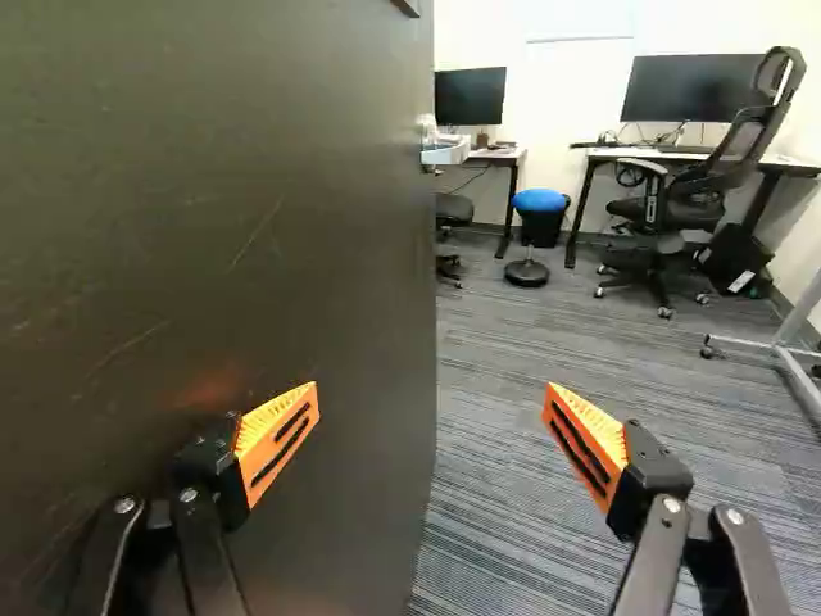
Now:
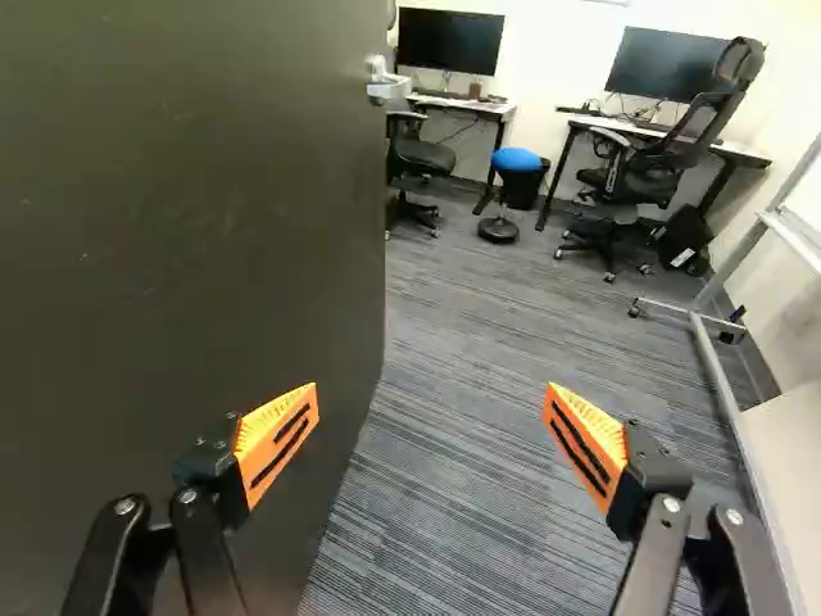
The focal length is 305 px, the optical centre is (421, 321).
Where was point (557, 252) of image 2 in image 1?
[597, 290]
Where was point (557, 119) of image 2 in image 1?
[573, 156]
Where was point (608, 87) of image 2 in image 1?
[624, 118]
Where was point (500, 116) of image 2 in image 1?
[515, 160]
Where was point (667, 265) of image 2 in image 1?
[724, 290]
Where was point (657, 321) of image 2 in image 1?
[737, 361]
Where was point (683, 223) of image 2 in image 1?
[732, 244]
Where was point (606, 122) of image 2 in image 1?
[630, 152]
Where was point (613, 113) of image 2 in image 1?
[631, 142]
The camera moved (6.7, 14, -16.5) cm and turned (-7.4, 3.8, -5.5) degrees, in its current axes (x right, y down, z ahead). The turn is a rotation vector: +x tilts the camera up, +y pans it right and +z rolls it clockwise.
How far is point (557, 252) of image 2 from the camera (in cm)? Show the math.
In image 1: (597, 290)
Lens distortion: small
Without the rotation = (597, 290) rotated by (7.4, -3.8, 5.5) degrees = (578, 267)
Disparity in x = 578 − 557 = 21 px
Pixels from centre = 578 − 421 = 157 px
Depth = (focal length × move right − pixels from centre × move ahead) ÷ disparity = (305 × 6.7 − 157 × (-16.5)) ÷ 21 = (2043.5 − (-2590.5)) ÷ 21 = 4634 ÷ 21 = 220.7 cm
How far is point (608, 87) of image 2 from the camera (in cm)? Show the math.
In image 1: (624, 118)
Lens distortion: small
Without the rotation = (624, 118) rotated by (7.4, -3.8, 5.5) degrees = (634, 88)
Disparity in x = 634 − 608 = 26 px
Pixels from centre = 634 − 421 = 213 px
Depth = (focal length × move right − pixels from centre × move ahead) ÷ disparity = (305 × 6.7 − 213 × (-16.5)) ÷ 26 = (2043.5 − (-3514.5)) ÷ 26 = 5558 ÷ 26 = 213.8 cm
